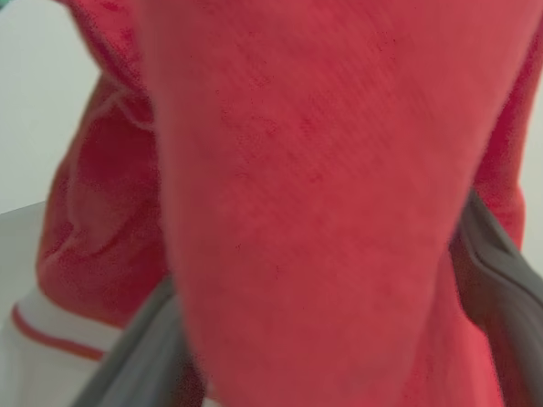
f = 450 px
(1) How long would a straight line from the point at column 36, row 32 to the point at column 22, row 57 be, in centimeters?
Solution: 4.7
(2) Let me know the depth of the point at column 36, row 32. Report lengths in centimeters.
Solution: 74.3
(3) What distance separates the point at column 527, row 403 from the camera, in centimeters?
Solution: 6.4
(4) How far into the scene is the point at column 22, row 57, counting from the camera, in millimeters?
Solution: 747
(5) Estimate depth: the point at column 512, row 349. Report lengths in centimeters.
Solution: 7.0
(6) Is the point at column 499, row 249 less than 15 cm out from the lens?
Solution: Yep
